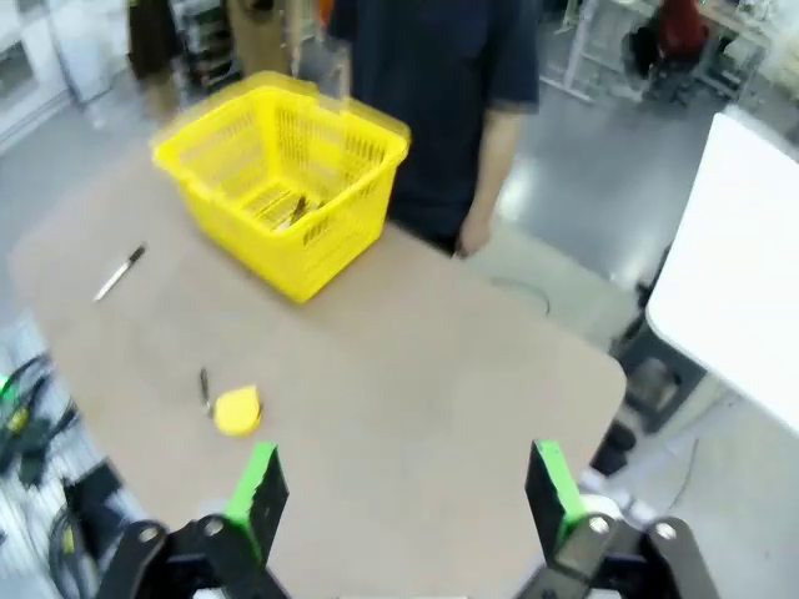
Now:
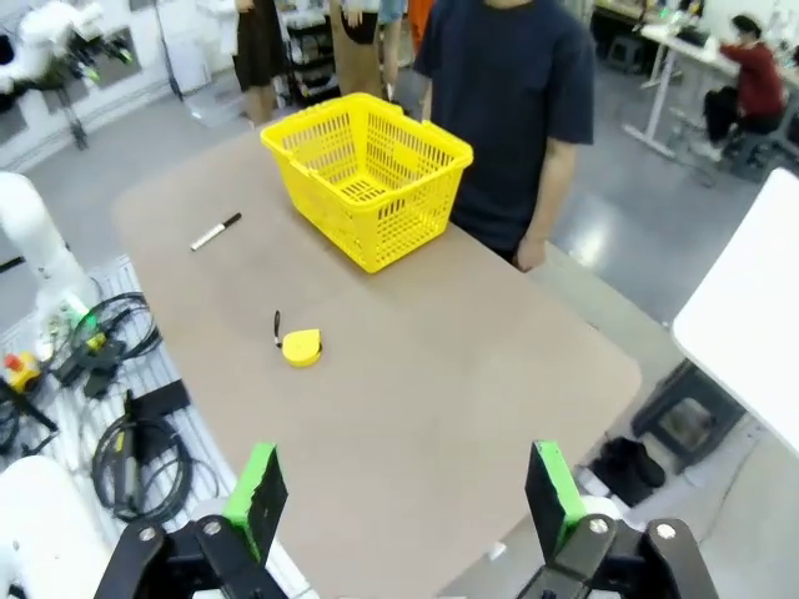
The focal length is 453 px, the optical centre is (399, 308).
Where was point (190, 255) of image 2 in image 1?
[95, 308]
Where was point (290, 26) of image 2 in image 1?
[184, 14]
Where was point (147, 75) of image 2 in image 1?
[45, 90]
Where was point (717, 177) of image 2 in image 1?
[641, 118]
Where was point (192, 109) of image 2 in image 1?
[94, 117]
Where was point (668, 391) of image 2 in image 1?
[628, 351]
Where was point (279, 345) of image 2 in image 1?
[210, 414]
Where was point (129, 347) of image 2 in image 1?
[53, 421]
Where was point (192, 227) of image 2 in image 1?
[95, 271]
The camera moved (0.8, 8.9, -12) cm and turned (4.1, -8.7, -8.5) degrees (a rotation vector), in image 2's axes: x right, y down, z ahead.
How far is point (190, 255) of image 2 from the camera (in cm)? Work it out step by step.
In image 1: (95, 308)
Lens distortion: too large to triangulate
Depth ~ 87.5 cm
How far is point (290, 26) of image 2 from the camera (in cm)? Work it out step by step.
In image 1: (184, 14)
Lens distortion: too large to triangulate
Depth ~ 259.8 cm
